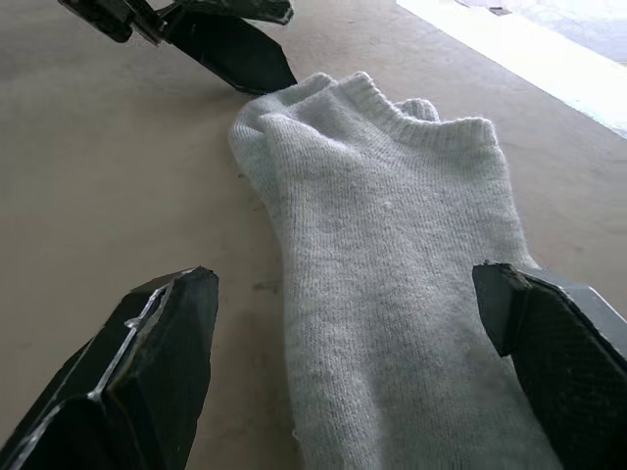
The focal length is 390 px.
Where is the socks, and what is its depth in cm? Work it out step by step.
Location: (391, 256)
Endpoints: (284, 305), (528, 251)
Size in pixels = sqrt((528 - 284)**2 + (305 - 251)**2) = 250 px
True size ~ 7.8 cm
Depth = focal length * true size / size in pixels = 390 * 7.8 / 250 = 12.2 cm
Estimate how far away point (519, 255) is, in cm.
11.9
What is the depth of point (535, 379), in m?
0.077
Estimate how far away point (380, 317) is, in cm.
10.3
